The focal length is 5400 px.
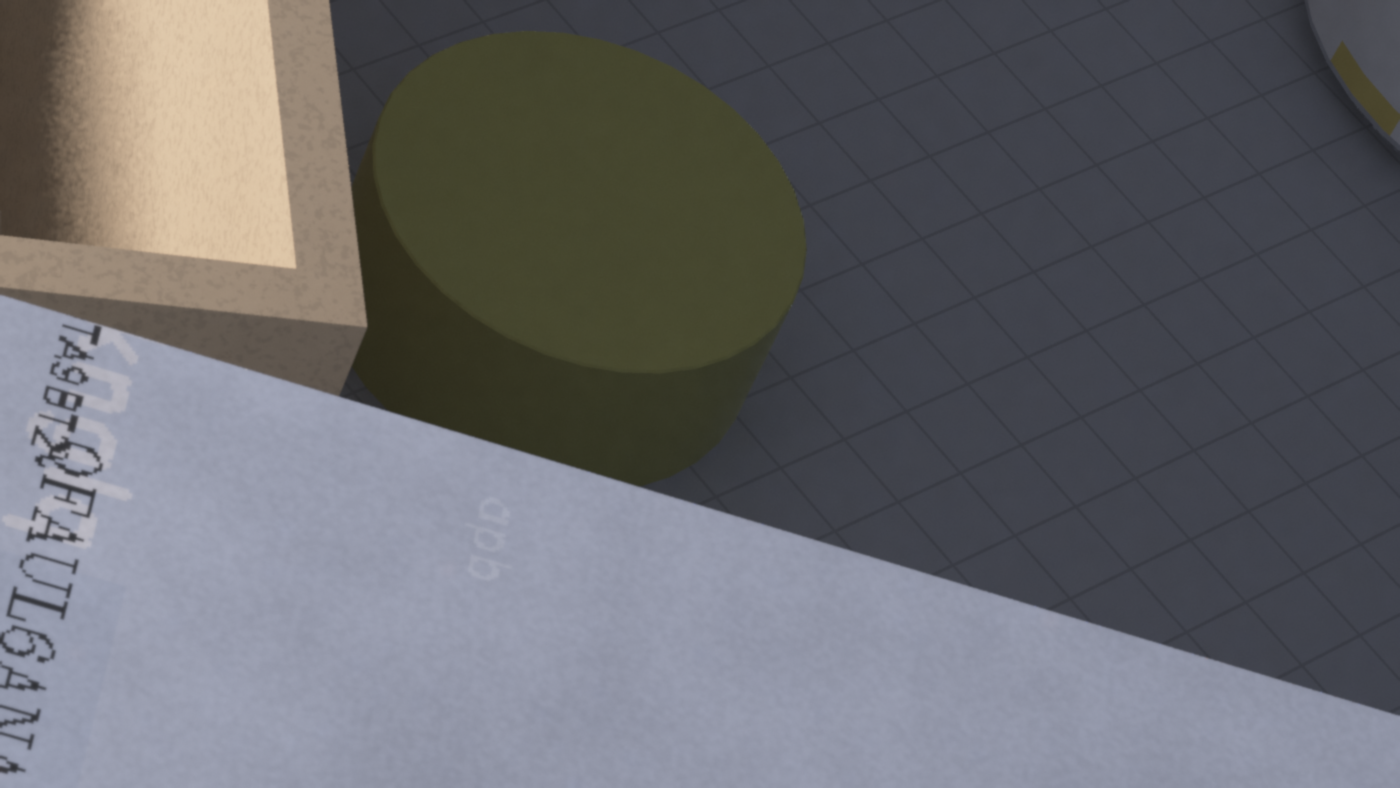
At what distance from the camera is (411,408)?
70.4cm

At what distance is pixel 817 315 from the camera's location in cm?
74.4

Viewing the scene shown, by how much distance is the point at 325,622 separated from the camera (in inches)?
18.72

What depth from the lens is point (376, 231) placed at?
698 mm

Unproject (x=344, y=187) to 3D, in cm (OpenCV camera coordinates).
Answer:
(-3.7, -2.2, 56.2)

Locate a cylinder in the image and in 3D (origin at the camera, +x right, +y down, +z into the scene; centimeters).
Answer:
[571,253], at (-1.7, -1.8, 70.1)

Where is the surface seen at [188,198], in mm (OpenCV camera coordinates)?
(-57, -22, 602)

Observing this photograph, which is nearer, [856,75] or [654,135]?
[654,135]

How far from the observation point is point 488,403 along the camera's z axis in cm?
69.7

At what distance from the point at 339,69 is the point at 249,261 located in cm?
17.7

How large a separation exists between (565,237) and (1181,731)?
0.219 meters

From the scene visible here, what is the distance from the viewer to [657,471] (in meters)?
0.712

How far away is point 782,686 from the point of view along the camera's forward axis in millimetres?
487

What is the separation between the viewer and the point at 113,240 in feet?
2.091

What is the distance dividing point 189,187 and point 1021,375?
0.589ft

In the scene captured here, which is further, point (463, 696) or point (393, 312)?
point (393, 312)

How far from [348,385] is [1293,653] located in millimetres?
133

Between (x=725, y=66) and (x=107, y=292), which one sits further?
(x=725, y=66)
